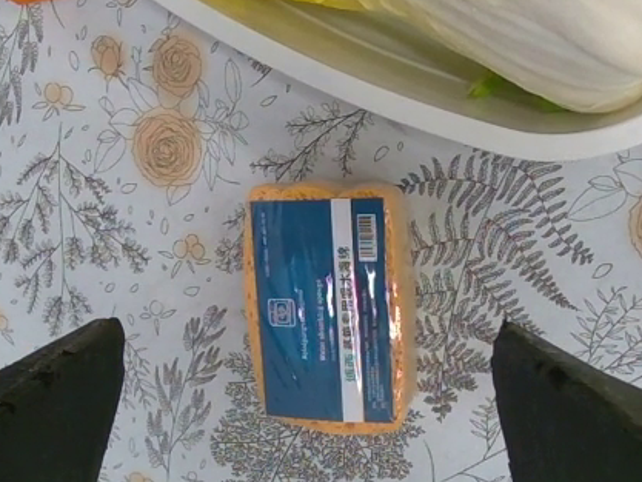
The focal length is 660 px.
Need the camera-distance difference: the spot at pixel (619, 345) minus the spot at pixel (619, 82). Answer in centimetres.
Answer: 9.6 cm
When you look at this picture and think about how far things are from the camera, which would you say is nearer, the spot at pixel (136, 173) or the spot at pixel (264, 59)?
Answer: the spot at pixel (264, 59)
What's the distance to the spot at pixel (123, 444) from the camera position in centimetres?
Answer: 37.5 cm
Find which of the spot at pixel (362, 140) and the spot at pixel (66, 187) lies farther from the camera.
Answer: the spot at pixel (66, 187)
